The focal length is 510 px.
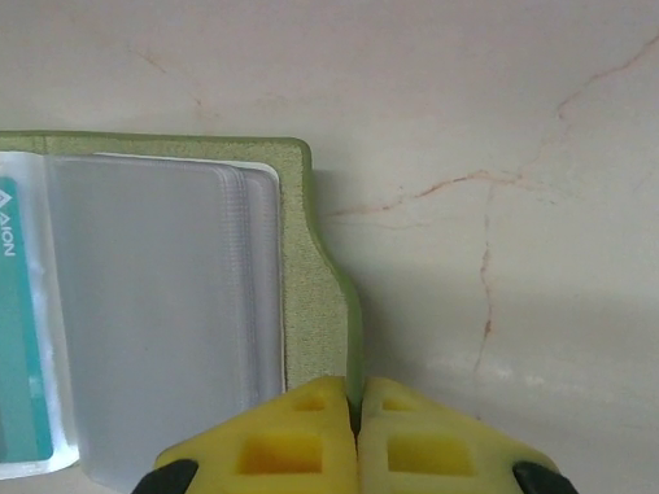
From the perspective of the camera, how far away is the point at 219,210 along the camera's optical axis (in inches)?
4.61

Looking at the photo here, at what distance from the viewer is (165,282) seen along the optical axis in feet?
0.42

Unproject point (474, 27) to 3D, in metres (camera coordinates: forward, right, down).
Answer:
(0.101, 0.030, -0.045)

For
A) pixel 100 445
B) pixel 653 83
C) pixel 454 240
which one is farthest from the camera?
pixel 100 445

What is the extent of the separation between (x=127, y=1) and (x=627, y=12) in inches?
4.52

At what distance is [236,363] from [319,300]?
0.087ft

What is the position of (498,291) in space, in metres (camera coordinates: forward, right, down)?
(0.113, 0.038, 0.010)

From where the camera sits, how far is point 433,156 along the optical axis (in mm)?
111

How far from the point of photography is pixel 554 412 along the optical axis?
11.6 centimetres

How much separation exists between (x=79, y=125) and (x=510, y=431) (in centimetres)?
13.8

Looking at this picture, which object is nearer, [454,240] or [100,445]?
[454,240]

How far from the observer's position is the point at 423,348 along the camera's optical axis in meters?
0.12

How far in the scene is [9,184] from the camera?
13.6cm

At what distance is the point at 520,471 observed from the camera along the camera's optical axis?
0.205ft

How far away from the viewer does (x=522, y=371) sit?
0.12 m

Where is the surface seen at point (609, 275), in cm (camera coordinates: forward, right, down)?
(10.5, 5.9, 0.6)

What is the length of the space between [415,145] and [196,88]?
2.25 inches

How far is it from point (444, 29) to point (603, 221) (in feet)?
0.17

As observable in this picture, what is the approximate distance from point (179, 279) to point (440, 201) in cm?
6.5

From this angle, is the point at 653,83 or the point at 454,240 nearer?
the point at 653,83

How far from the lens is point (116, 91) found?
135mm

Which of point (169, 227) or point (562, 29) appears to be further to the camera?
point (169, 227)

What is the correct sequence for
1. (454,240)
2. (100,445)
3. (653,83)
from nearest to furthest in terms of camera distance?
(653,83), (454,240), (100,445)
